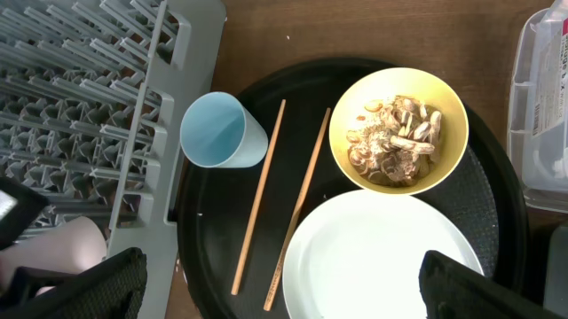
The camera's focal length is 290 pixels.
the bowl at (397, 81) sideways distance from gripper ... 112 millimetres right
TCP lateral offset to the plate at (366, 236) ... 87 millimetres right
gripper tip distance to the small white cup at (224, 140) ... 271 millimetres
the shallow black tray at (477, 196) along-axis offset from fingertips ... 162 millimetres
